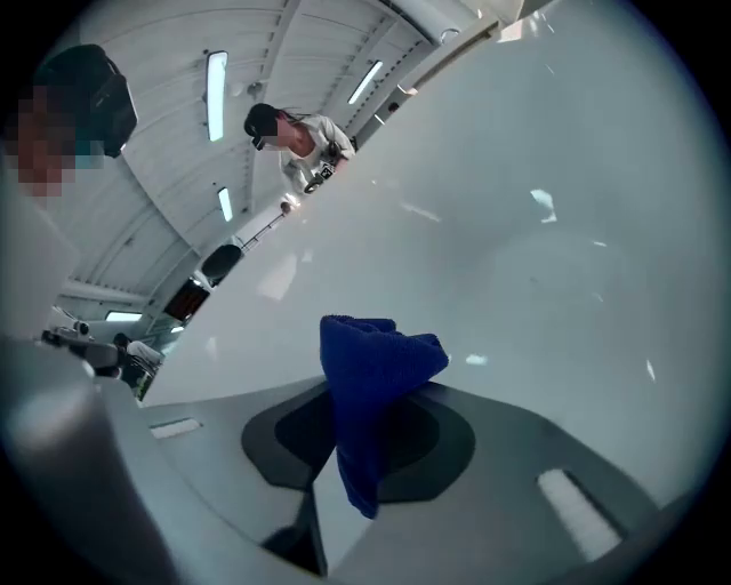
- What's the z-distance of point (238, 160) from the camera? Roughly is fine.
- The scene depth at point (238, 160) is 2.4 metres.
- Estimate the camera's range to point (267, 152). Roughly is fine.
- Looking through the camera, point (267, 152) is about 2.7 metres away.
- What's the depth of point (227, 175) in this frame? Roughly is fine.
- As far as I can tell, point (227, 175) is 2.4 metres from the camera.
